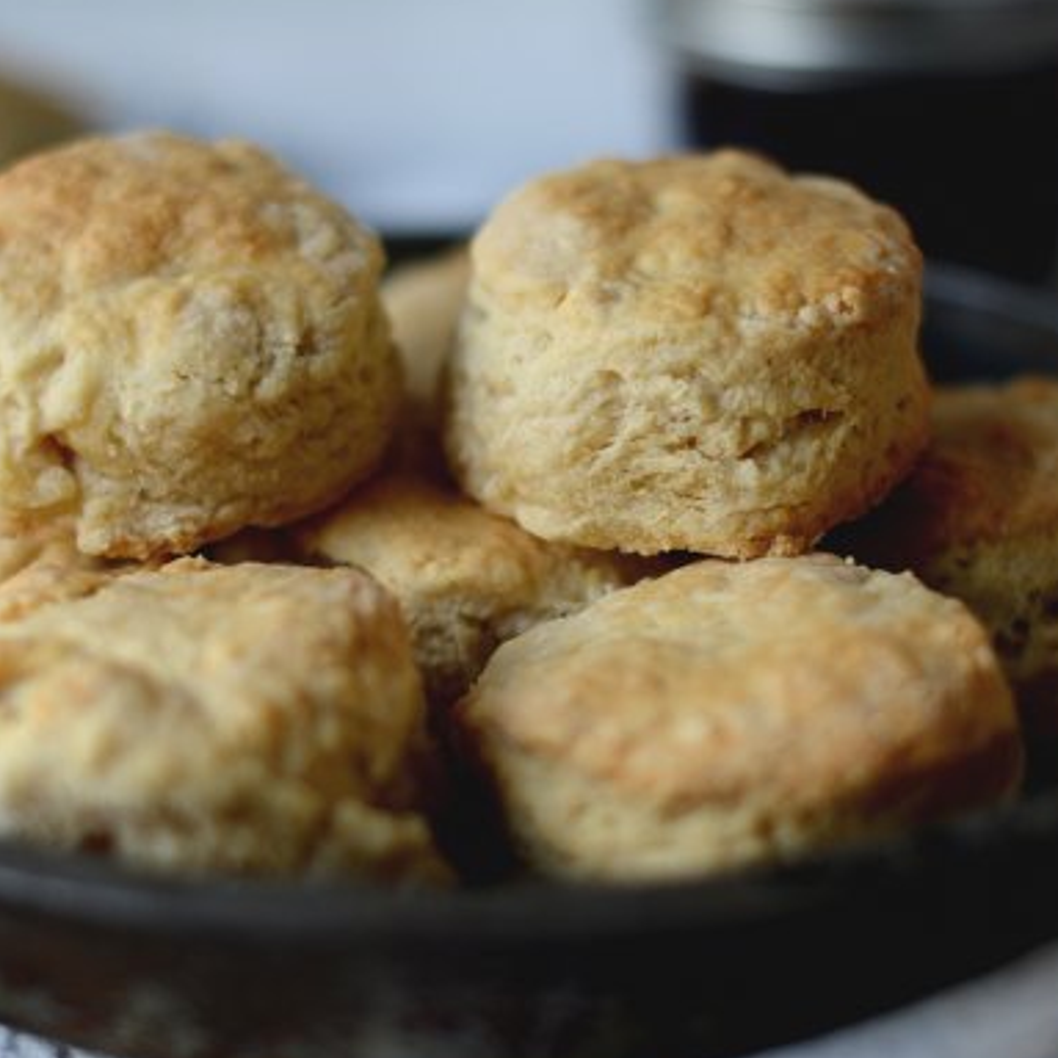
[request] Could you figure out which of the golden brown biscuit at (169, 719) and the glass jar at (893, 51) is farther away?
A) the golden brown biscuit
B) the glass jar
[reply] B
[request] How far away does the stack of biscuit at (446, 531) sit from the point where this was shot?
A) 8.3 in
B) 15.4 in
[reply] B
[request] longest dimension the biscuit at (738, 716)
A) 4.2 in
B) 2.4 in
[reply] B
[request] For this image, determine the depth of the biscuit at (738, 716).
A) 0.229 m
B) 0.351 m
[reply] B
